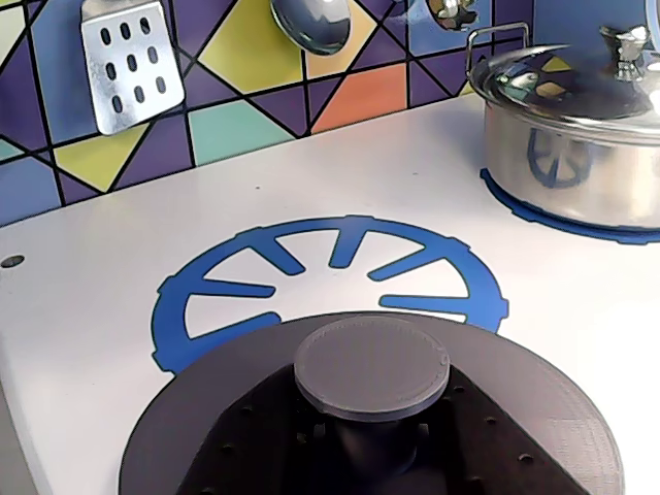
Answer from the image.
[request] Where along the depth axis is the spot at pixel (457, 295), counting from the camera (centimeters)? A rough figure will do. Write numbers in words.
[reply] twenty centimetres
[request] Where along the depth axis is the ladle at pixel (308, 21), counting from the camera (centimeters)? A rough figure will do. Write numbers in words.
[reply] twenty-eight centimetres
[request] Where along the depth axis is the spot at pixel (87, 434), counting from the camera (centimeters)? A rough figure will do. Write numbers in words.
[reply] fifteen centimetres
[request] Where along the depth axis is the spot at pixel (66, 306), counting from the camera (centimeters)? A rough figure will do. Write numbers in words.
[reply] twenty centimetres
